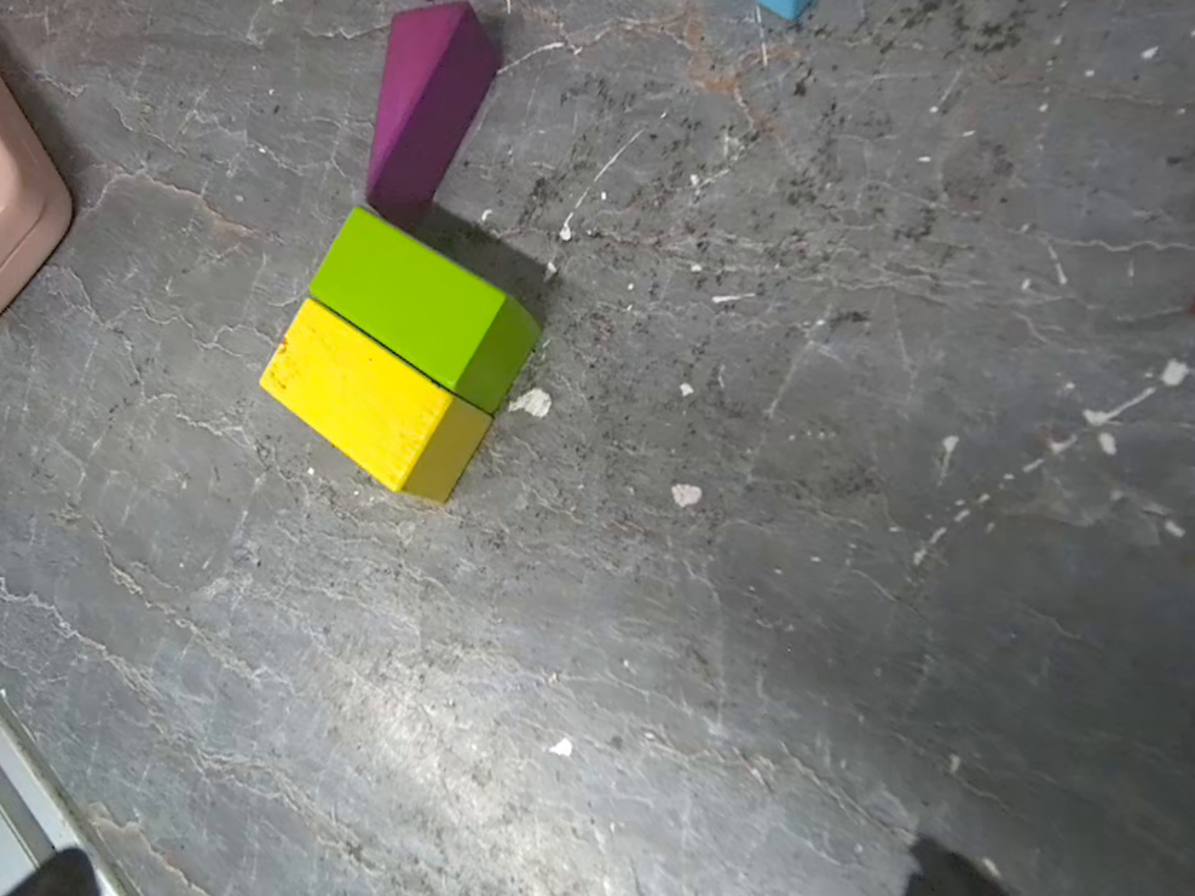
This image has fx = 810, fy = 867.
How wide is the yellow brick at <363, 398>, so I know how far to open the claw? Use meters. No need to be exact.
0.03 meters
Compute the depth of the yellow brick at <363, 398> in camera coordinates.
A: 0.23 meters
B: 0.13 meters
C: 0.41 meters
D: 0.07 meters
A
need width of the green brick at <404, 292>
Use meters. No need to be exact.
0.03 meters
What is the real-world size of the green brick at <404, 292> at its longest?
A: 0.05 meters
B: 0.09 meters
C: 0.07 meters
C
